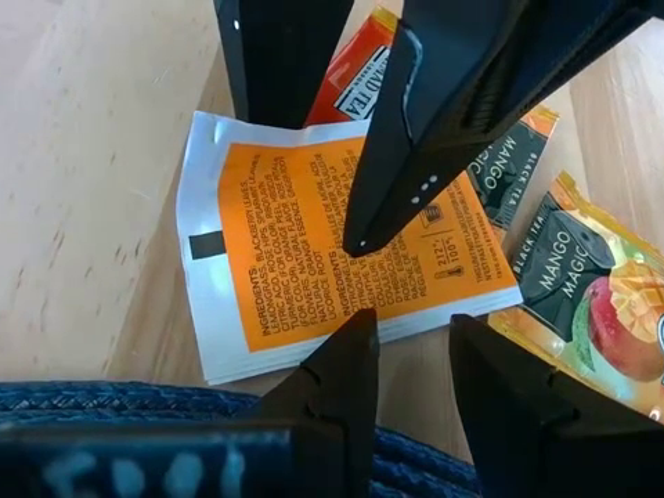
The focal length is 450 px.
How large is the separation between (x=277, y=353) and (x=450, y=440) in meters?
0.045

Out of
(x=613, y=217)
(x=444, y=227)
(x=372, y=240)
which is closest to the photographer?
(x=372, y=240)

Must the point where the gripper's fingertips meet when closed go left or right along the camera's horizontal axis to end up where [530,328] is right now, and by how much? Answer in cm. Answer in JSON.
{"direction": "right", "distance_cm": 3.3}

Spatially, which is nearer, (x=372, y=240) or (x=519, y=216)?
(x=372, y=240)

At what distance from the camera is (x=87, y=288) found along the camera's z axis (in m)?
0.103

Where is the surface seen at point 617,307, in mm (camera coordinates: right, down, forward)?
(85, 17, 125)

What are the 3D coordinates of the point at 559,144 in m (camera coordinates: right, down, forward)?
(0.083, -0.038, 0.156)

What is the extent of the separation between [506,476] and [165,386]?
0.221 ft

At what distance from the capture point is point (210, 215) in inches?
4.52

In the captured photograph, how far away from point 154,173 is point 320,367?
0.072m

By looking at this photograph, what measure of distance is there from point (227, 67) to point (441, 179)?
60 mm

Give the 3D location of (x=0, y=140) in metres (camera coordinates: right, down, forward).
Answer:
(-0.079, -0.026, 0.115)

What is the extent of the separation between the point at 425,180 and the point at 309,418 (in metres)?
0.049

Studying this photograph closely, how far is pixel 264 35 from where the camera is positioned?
10.5 centimetres

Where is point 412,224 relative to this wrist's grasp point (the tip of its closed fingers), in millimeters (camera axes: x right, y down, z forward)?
(1, -27, 14)

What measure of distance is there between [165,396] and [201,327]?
1.6 cm

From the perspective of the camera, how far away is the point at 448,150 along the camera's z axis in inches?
3.18

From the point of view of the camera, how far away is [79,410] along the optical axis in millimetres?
89

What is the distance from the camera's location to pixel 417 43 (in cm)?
6.6

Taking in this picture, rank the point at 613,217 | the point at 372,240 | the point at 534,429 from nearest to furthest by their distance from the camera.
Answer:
the point at 534,429, the point at 372,240, the point at 613,217

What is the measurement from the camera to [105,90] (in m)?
0.127

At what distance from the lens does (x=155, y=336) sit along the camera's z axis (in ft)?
0.331

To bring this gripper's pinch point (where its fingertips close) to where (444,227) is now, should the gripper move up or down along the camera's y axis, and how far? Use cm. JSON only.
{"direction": "up", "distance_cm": 2.6}

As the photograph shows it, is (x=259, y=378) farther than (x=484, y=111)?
Yes

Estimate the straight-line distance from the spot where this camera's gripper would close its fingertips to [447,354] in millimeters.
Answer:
12

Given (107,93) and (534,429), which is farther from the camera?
(107,93)

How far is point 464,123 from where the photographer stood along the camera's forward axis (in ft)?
0.251
